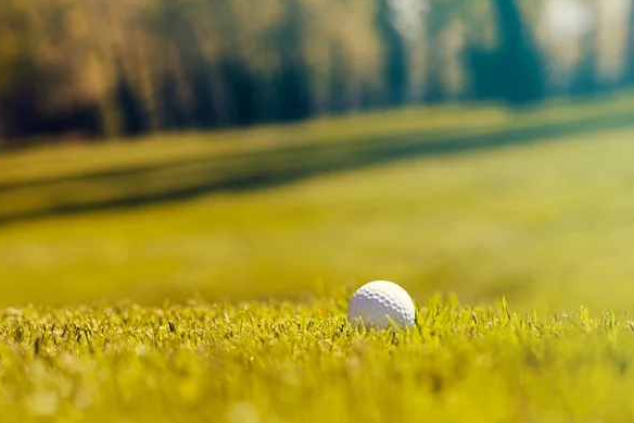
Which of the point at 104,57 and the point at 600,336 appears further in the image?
the point at 104,57

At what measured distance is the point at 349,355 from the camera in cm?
325

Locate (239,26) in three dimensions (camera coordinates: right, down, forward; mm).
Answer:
(-2428, -5773, 24037)

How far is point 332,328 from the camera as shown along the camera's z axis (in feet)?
13.5

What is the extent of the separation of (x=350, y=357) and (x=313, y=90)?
801 inches

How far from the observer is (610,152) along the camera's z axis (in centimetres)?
1581

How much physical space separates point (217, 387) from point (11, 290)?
30.9 feet

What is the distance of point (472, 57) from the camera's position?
20.8 meters

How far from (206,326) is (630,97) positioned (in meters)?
16.6

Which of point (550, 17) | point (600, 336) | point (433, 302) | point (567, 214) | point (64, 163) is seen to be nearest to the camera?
point (600, 336)

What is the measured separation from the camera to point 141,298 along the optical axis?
971 centimetres

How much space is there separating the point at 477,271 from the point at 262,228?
4.87 metres

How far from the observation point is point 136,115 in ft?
81.0

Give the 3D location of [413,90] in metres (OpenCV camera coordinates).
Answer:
(2.70, -3.38, 21.58)

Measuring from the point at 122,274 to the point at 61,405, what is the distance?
9214 mm

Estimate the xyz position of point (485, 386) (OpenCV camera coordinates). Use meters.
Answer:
(0.59, 0.61, 2.69)

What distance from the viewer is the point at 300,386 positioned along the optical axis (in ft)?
8.75

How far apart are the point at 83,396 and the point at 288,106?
2103 centimetres

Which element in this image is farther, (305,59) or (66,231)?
(305,59)

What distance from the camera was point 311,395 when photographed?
2.61 metres

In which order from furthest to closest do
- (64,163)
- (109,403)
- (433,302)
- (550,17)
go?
(64,163) → (550,17) → (433,302) → (109,403)

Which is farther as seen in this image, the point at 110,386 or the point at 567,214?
the point at 567,214

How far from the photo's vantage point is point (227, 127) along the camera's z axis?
81.4ft
